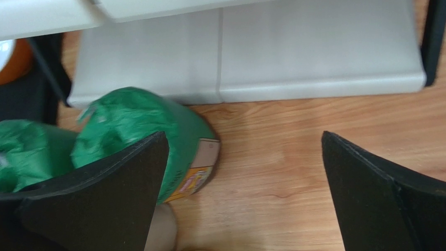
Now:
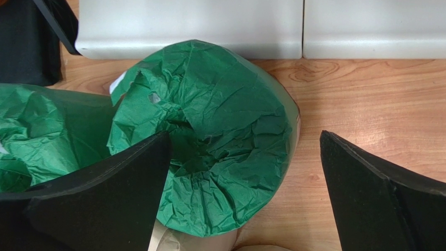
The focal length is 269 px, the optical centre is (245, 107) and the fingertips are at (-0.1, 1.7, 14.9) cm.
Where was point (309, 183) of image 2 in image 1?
[230, 197]
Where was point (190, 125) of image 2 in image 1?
[120, 138]
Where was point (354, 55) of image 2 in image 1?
[256, 98]
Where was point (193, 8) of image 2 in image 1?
[147, 72]
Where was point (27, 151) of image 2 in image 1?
[20, 159]
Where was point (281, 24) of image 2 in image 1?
[203, 80]
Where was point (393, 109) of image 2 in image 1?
[287, 136]
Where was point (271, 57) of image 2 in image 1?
[200, 103]
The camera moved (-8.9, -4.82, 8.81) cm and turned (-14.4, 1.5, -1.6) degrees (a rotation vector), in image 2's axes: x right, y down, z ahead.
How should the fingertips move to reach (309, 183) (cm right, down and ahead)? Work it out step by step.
Same point in image 1: (230, 197)
Lens distortion: small
With the camera's turn undone = (230, 197) rotated by (14.4, -1.5, 1.6) degrees = (222, 126)
Parallax in x = 222 - 309 = -87 px
Pixels from centre = 222 - 245 = -23 px
Depth = (focal length * move right - pixels from centre * move ahead) / parallax = (269 * (-8.9) - (-23) * 8.81) / (-87) = (-2394.1 - (-202.63)) / (-87) = -2191.47 / (-87) = 25.2 cm
Right of the camera = (x - centre x) * depth / focal length = (309 - 245) * 25.2 / 269 = 6.0 cm
Down from the camera = (y - centre y) * depth / focal length = (183 - 107) * 25.2 / 269 = 7.1 cm
From the fingertips = (right, down, depth) - fingertips = (6.0, 7.1, 25.2) - (-0.1, 1.7, 14.9) = (6.1, 5.4, 10.3) cm
If I closed now, would that point be between the fingertips? no
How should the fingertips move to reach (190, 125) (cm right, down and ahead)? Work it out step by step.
Same point in image 1: (120, 138)
Lens distortion: small
With the camera's turn undone = (120, 138) rotated by (14.4, -1.5, 1.6) degrees = (111, 66)
Parallax in x = 111 - 190 = -79 px
Pixels from centre = 111 - 245 = -134 px
Depth = (focal length * move right - pixels from centre * move ahead) / parallax = (269 * (-8.9) - (-134) * 8.81) / (-79) = (-2394.1 - (-1180.54)) / (-79) = -1213.56 / (-79) = 15.4 cm
Right of the camera = (x - centre x) * depth / focal length = (190 - 245) * 15.4 / 269 = -3.1 cm
Down from the camera = (y - centre y) * depth / focal length = (125 - 107) * 15.4 / 269 = 1.0 cm
From the fingertips = (right, down, depth) - fingertips = (-3.1, 1.0, 15.4) - (-0.1, 1.7, 14.9) = (-3.0, -0.7, 0.5) cm
If I closed now, would that point be between the fingertips? maybe
